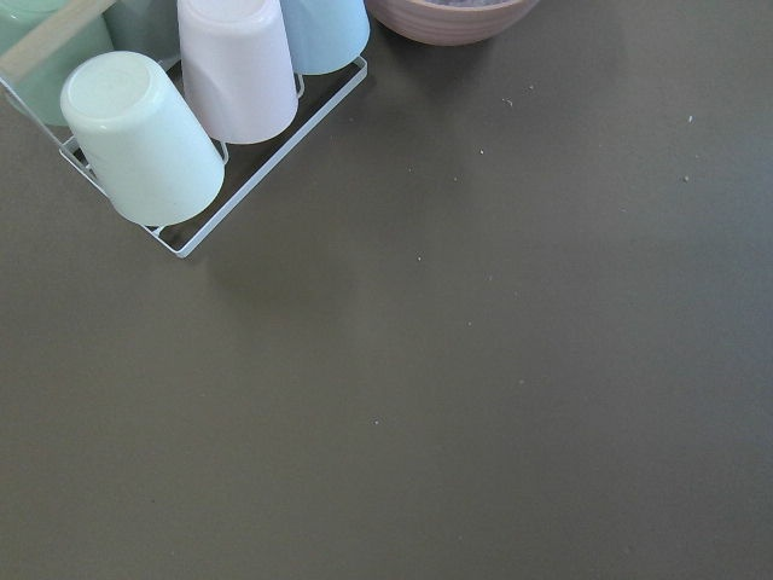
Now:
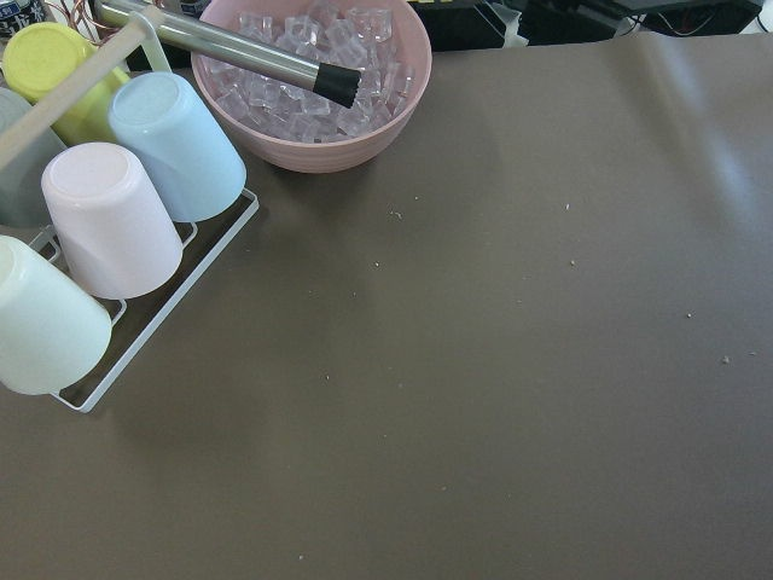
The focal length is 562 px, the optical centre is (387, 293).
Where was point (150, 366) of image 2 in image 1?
[246, 222]
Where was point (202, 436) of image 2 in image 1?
[291, 297]
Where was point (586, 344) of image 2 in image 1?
[687, 265]
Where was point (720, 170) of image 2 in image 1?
out of view
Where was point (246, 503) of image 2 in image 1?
[329, 365]
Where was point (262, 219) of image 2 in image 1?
[369, 89]
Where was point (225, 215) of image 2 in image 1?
[334, 78]
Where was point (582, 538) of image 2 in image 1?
[651, 450]
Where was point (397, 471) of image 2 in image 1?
[477, 359]
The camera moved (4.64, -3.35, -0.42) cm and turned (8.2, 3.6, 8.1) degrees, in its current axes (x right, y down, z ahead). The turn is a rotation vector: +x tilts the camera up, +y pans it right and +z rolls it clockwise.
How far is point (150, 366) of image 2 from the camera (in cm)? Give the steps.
Match in image 1: (246, 222)
Lens distortion: small
Corrected for the turn = (246, 222) rotated by (-8.2, -3.6, -8.1) degrees = (206, 325)
Disparity in x = 206 - 150 = 56 px
Pixels from centre = 206 - 387 = -181 px
Depth = (focal length * move right - pixels from centre * move ahead) / disparity = (562 * 4.64 - (-181) * (-0.42)) / 56 = (2607.68 - 76.02) / 56 = 2531.66 / 56 = 45.2 cm
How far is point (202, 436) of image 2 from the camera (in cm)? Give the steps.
Match in image 1: (291, 297)
Lens distortion: small
Corrected for the turn = (291, 297) rotated by (-8.2, -3.6, -8.1) degrees = (260, 395)
Disparity in x = 260 - 202 = 58 px
Pixels from centre = 260 - 387 = -127 px
Depth = (focal length * move right - pixels from centre * move ahead) / disparity = (562 * 4.64 - (-127) * (-0.42)) / 58 = (2607.68 - 53.34) / 58 = 2554.34 / 58 = 44.0 cm
